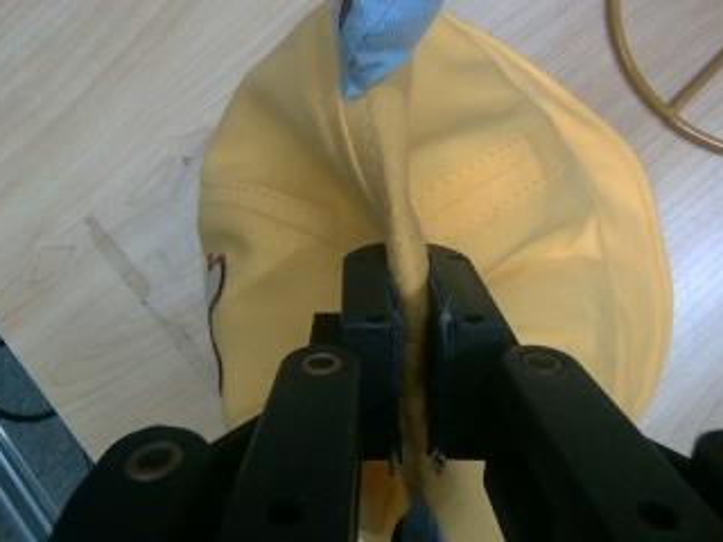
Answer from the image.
farther from camera (the spot at (105, 511) vs the spot at (464, 439)):
the spot at (464, 439)
viewer distance to the spot at (633, 82):
244 millimetres
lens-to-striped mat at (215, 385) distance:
not in frame
camera depth of the cap at (511, 193):
138 millimetres
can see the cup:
no
